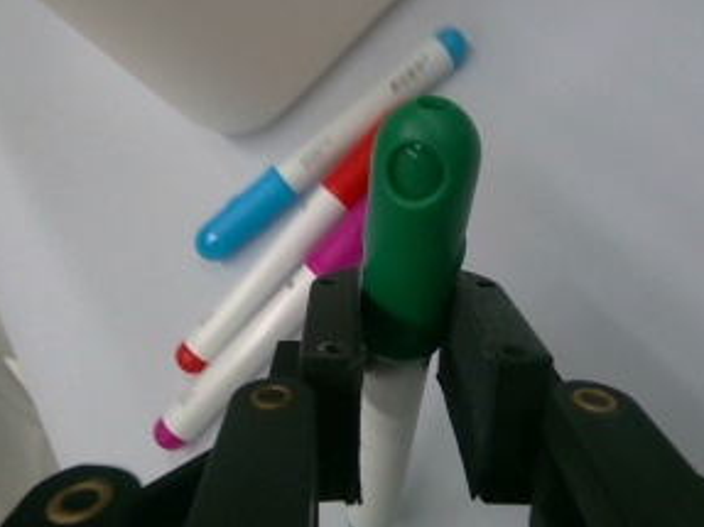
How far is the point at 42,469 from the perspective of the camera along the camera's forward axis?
31.7 centimetres

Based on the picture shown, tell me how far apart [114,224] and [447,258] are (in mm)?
219

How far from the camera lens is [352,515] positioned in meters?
0.17

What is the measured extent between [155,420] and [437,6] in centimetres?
21.1

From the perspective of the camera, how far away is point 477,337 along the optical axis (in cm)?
8.0

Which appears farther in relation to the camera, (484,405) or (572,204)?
(572,204)

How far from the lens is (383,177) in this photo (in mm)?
80

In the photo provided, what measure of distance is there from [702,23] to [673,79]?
23mm

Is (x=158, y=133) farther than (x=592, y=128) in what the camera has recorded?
Yes

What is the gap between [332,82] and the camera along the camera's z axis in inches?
9.34

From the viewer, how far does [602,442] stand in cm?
6.1

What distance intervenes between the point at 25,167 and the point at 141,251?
0.11 metres

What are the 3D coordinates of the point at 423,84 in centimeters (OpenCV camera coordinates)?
(2.8, -7.1, 21.2)

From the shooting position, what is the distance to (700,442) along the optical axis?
0.499 feet

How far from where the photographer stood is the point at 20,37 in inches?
13.22

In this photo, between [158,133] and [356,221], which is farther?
[158,133]

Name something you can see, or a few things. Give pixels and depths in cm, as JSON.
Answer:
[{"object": "green marker", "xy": [418, 224], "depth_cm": 8.1}]

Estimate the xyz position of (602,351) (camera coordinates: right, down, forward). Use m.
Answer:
(0.079, 0.028, 0.168)
